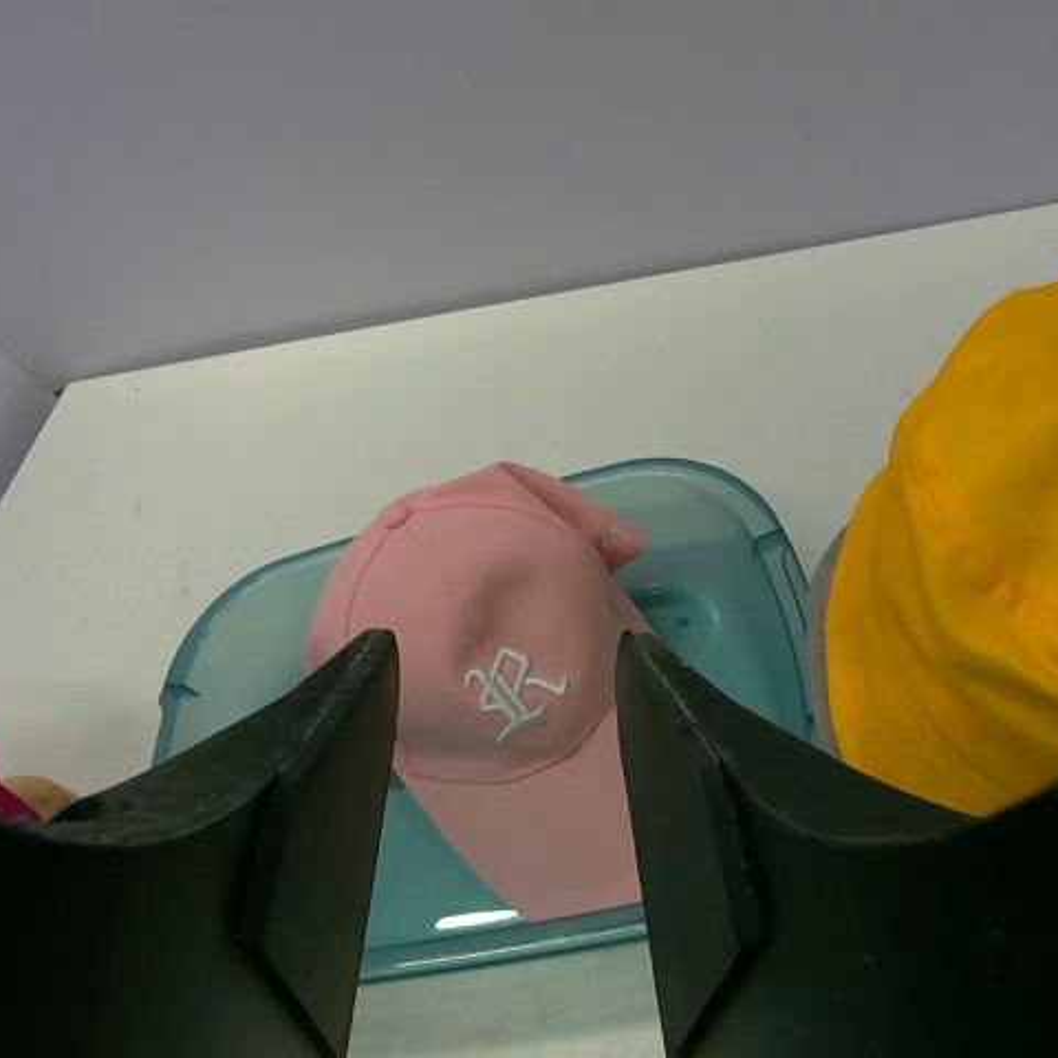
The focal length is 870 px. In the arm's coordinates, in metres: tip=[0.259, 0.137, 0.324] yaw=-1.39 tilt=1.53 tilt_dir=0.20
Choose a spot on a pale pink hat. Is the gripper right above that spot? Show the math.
Pale pink hat: pixel (490, 567)
Going straight down, the gripper lands at: (764, 977)
Offset right in the image ≈ -0.082 m
Offset up in the image ≈ 0.161 m
Image right, in the arm's axes = (cos(yaw), sin(yaw)) = (cos(-1.39), sin(-1.39)) = (0.180, -0.984)
Image up, in the arm's axes = (-sin(yaw), cos(yaw)) = (0.984, 0.180)
Move = offset right * image right + offset up * image up = -0.082 * (0.180, -0.984) + 0.161 * (0.984, 0.180) = (0.144, 0.110) m
New position = tip + move = (0.259, 0.137) + (0.144, 0.110) = (0.403, 0.247) m
Length of the move = sqrt(0.144^2 + 0.110^2) = 0.181 m
Lined up (within 0.02 m)? 0.181 >= 0.02, so no
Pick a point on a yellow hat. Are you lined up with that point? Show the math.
Yellow hat: pixel (1023, 618)
Going straight down, the gripper lands at: (764, 977)
Offset right in the image ≈ 0.106 m
Offset up in the image ≈ 0.044 m
Image right, in the arm's axes = (cos(yaw), sin(yaw)) = (cos(-1.39), sin(-1.39)) = (0.180, -0.984)
Image up, in the arm's axes = (-sin(yaw), cos(yaw)) = (0.984, 0.180)
Move = offset right * image right + offset up * image up = 0.106 * (0.180, -0.984) + 0.044 * (0.984, 0.180) = (0.062, -0.096) m
New position = tip + move = (0.259, 0.137) + (0.062, -0.096) = (0.321, 0.041) m
Length of the move = sqrt(0.062^2 + (-0.096)^2) = 0.114 m
Lined up (within 0.02 m)? 0.114 >= 0.02, so no
